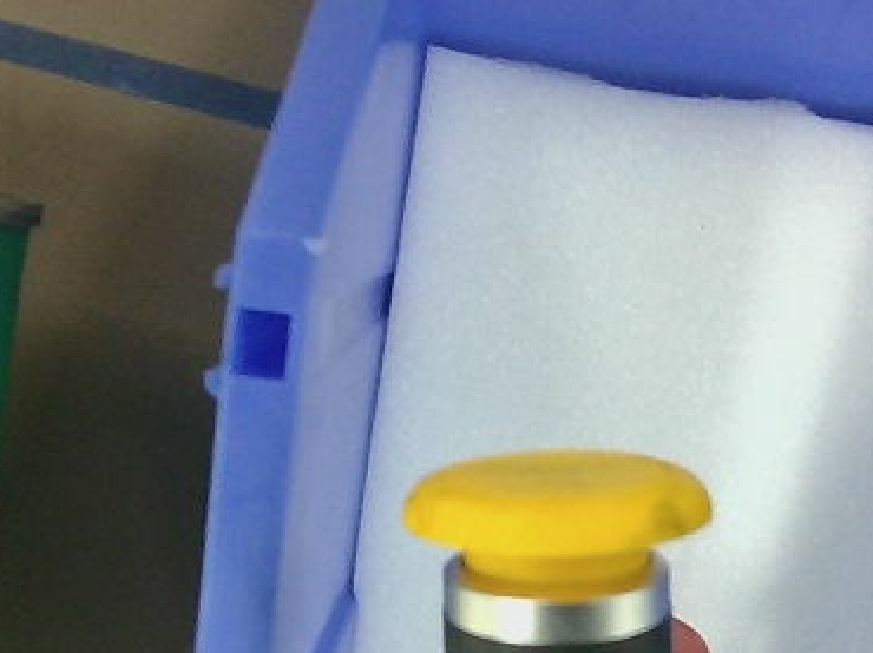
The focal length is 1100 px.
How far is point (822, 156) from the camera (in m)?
0.26
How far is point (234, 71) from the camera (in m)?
0.28
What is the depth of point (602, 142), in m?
0.26
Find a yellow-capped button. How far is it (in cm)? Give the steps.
Pixel: (546, 524)
Edges: (407, 523), (704, 523)
Span in the image = 704 − 407 = 297 px
Physical span ≈ 3.9 cm
Distance from the camera = focal length × physical span / span in the image = 1100 × 3.9 / 297 = 14.4 cm
